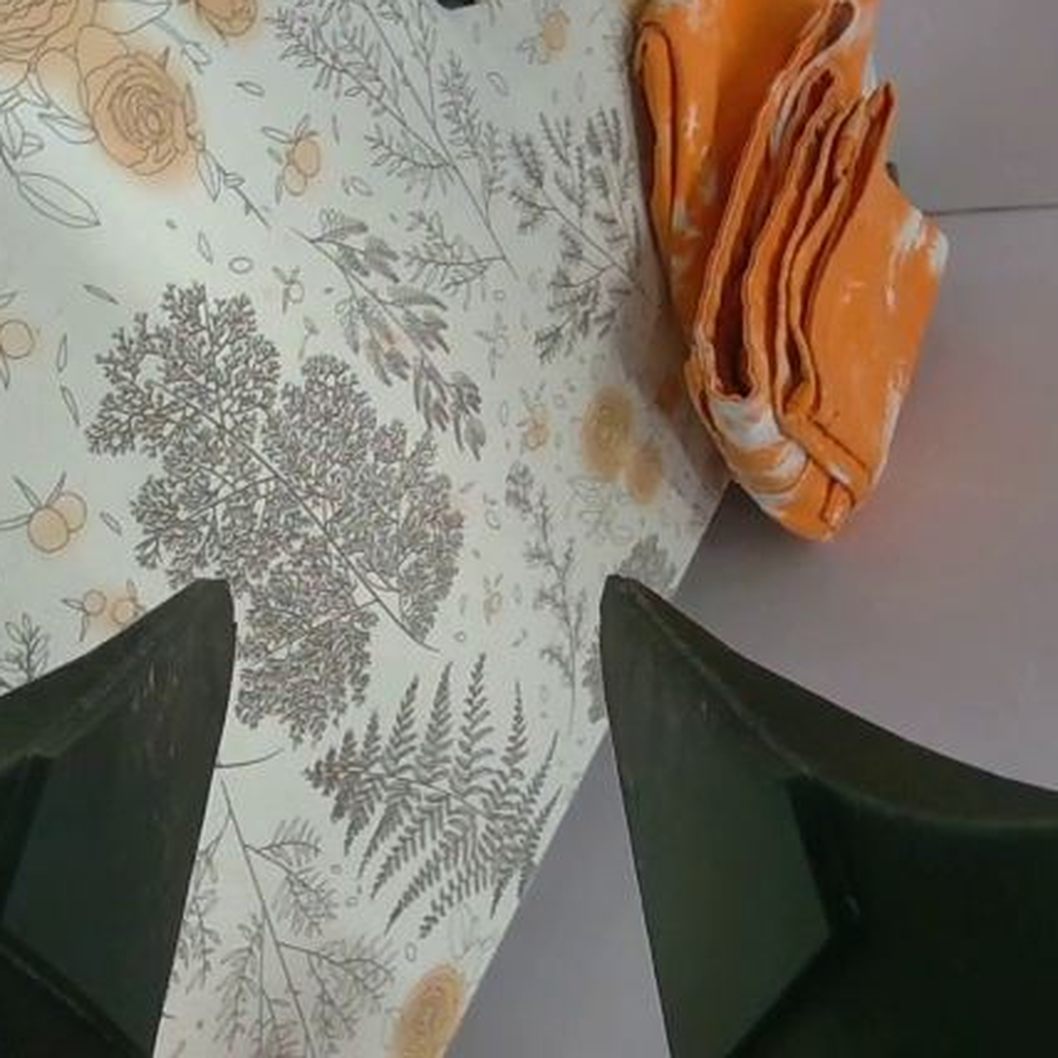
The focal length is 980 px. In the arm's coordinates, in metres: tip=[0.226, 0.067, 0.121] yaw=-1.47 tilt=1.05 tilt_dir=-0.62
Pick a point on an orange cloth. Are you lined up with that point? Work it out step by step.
Orange cloth: pixel (801, 258)
Going straight down, the gripper lands at: (49, 504)
Error right in the image ≈ 0.297 m
Error up in the image ≈ 0.066 m
Image right, in the arm's axes = (cos(yaw), sin(yaw)) = (cos(-1.47), sin(-1.47)) = (0.101, -0.995)
Image up, in the arm's axes = (-sin(yaw), cos(yaw)) = (0.995, 0.101)
Move = error right × image right + error up × image up = 0.297 × (0.101, -0.995) + 0.066 × (0.995, 0.101) = (0.096, -0.289) m
New position = tip + move = (0.226, 0.067) + (0.096, -0.289) = (0.322, -0.222) m
Length of the move = √(0.096² + (-0.289)²) = 0.305 m
Lined up (within 0.02 m)? 0.305 ≥ 0.02, so no
